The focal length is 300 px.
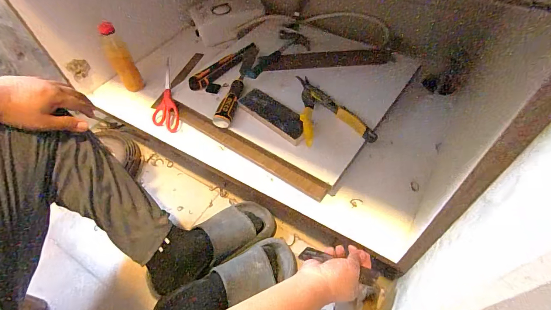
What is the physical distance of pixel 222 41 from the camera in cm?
93.3

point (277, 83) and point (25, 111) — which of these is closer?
point (25, 111)

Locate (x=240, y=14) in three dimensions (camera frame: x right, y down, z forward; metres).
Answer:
(-0.108, -0.430, 0.905)

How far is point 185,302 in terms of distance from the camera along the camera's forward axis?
0.51 m

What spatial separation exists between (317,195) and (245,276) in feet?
0.66

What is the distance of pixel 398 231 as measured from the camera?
516 mm

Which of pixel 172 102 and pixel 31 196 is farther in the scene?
pixel 172 102

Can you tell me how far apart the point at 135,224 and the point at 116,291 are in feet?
0.94

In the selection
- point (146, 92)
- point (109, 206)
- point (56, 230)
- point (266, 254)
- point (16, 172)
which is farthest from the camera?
point (146, 92)

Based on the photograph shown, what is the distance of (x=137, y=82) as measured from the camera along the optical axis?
35.91 inches

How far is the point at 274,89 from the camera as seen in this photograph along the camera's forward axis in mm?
701

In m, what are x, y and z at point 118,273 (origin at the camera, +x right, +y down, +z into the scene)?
(-0.380, 0.288, 0.716)

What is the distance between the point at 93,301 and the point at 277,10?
912 millimetres

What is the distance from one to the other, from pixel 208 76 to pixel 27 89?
0.37m

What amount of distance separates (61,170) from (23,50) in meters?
0.68

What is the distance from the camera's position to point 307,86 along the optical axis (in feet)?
2.21

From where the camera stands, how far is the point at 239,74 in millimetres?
742

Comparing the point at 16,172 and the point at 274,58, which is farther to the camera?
the point at 274,58

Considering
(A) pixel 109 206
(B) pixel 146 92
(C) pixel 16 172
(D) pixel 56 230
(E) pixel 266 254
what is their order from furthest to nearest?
1. (B) pixel 146 92
2. (D) pixel 56 230
3. (E) pixel 266 254
4. (A) pixel 109 206
5. (C) pixel 16 172

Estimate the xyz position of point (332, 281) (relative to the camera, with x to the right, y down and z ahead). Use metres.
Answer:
(0.082, 0.183, 0.425)

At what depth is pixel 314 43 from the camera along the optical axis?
82.1cm

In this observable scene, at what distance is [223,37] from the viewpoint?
932mm

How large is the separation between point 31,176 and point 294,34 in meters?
0.70
